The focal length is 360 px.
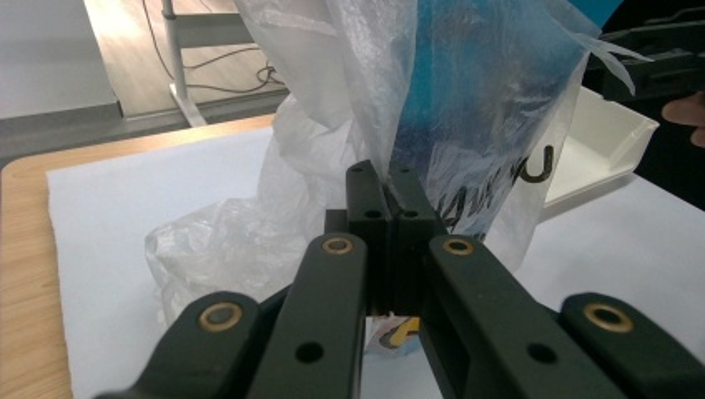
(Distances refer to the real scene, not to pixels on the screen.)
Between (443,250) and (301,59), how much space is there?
93mm

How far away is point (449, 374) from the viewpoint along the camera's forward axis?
0.228 ft

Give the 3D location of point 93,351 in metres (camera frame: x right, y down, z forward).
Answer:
(-0.182, 0.107, 0.252)

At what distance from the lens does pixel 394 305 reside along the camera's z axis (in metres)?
0.09

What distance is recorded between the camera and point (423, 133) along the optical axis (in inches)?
5.70

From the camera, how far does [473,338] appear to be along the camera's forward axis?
0.190ft

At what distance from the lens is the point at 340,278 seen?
0.223 feet

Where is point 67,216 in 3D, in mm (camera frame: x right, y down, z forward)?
(-267, 16, 335)

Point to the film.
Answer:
(464, 107)

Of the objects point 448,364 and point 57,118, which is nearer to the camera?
point 448,364

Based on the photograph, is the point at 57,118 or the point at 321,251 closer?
the point at 321,251

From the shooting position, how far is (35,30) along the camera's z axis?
4.087 ft

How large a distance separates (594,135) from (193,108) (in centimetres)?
157.4

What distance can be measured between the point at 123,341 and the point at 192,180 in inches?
7.31

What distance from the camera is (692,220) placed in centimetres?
48.8

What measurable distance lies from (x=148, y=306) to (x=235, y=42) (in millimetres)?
1727

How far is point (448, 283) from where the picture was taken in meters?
0.07

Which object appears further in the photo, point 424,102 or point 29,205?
point 29,205
